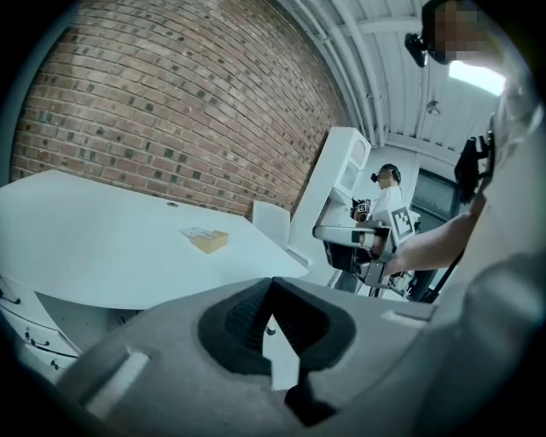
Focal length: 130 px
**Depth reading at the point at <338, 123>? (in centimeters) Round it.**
127

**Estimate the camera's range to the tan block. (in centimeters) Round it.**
35

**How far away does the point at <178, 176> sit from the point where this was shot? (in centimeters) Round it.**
60

